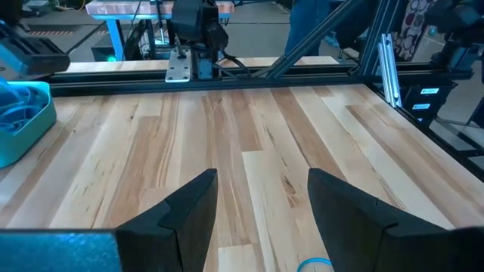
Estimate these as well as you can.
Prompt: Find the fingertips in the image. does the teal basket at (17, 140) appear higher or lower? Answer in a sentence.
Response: In the image, the teal basket at (17, 140) appears higher than the fingertips.

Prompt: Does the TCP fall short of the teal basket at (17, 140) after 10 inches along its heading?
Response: Nope.

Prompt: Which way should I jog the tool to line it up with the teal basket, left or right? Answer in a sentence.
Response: Horizontally, the teal basket is offset from the gripper to the left.

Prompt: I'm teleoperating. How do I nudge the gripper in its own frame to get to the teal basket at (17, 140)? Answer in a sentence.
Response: Move the gripper 12.6 inches left, 2.4 inches down and 8.4 inches forward.

